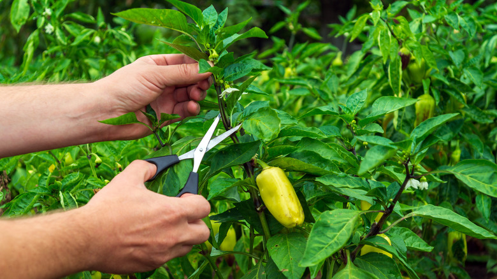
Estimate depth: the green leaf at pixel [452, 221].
~695 mm.
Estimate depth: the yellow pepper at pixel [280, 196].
~706 mm.
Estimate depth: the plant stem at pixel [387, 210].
~718 mm.
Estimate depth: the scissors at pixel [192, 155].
~755 mm.
